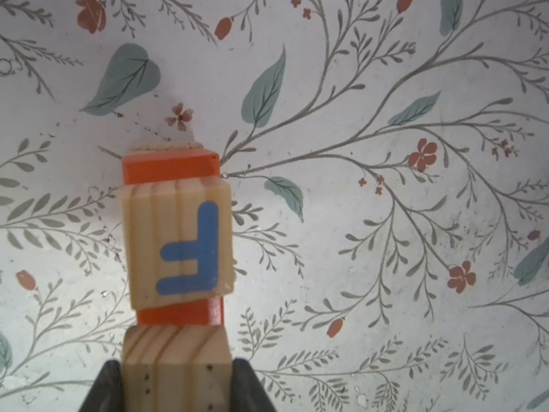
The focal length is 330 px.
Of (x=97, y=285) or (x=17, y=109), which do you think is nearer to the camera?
(x=17, y=109)

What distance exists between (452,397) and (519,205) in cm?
11.7

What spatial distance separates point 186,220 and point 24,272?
9.2 cm

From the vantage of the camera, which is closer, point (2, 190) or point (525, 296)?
point (2, 190)

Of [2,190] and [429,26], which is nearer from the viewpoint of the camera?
[2,190]

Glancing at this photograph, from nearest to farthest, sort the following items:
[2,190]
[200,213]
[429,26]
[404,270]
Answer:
1. [200,213]
2. [2,190]
3. [429,26]
4. [404,270]

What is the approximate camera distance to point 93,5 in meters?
0.11

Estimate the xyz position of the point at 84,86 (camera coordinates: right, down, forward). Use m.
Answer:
(-0.073, -0.044, 0.112)

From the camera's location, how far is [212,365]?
0.276ft

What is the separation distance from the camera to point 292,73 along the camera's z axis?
150 millimetres

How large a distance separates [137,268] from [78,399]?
112mm

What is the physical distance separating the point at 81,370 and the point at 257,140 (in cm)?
13.0

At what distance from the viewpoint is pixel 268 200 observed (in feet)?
0.52

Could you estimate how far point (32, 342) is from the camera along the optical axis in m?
0.13

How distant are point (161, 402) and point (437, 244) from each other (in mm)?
174

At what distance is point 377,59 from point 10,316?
0.20 meters

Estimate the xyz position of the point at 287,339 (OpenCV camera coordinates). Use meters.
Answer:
(0.004, 0.066, 0.185)

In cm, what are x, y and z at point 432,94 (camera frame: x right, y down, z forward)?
(7.2, -5.1, 18.4)

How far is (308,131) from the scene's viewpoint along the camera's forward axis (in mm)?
160

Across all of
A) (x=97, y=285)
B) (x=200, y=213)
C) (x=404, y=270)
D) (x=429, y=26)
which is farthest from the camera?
(x=404, y=270)

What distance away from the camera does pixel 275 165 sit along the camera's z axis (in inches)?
6.17

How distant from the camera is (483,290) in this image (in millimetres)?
235

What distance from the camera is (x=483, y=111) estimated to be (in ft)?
0.66
